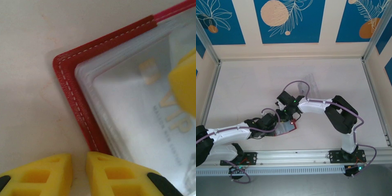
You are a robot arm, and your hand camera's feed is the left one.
does the gripper need to shift left to line up with the pale grey-white credit card at (166, 123)
=> No.
Tell me the distance from the viewpoint to the pale grey-white credit card at (166, 123). [mm]
=> 85 mm.
